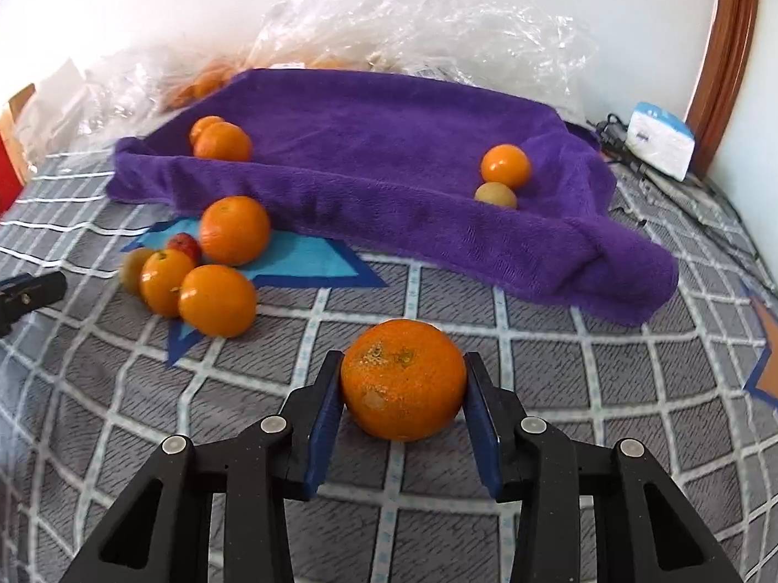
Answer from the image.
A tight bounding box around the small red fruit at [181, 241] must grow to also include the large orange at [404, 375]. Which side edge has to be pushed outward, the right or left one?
right

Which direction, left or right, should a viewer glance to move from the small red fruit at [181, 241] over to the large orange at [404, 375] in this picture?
right

